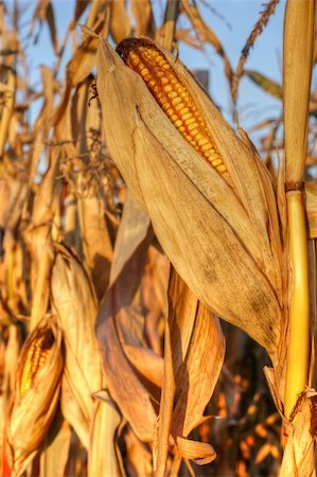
Checking: how far is the spot at (x=209, y=380) from the papery husk near (x=199, y=200)? Answer in a sentence.
=> Measured point to point, the spot at (x=209, y=380) and the papery husk near (x=199, y=200) are 0.157 m apart.
Which is nearer in depth, the spot at (x=118, y=374) or the spot at (x=193, y=241)? Answer in a sentence.
=> Looking at the spot at (x=118, y=374) and the spot at (x=193, y=241), what sits nearer the lens is the spot at (x=193, y=241).
Straight-line distance, the spot at (x=193, y=241) to the spot at (x=118, y=374)? Answer in a sentence.
=> The Euclidean distance from the spot at (x=193, y=241) to the spot at (x=118, y=374) measures 0.278 m.
What distance separates the papery husk near (x=199, y=200) from the camera? Answer in a sentence.
=> In camera coordinates, the papery husk near (x=199, y=200) has a depth of 0.699 m.
Let me know the depth of the spot at (x=209, y=380). Answer in a sentence.
=> The camera is separated from the spot at (x=209, y=380) by 0.785 m.
For this image, determine the depth of the spot at (x=260, y=285). Answer in a sentence.
=> The distance between the camera and the spot at (x=260, y=285) comes out to 0.687 m.
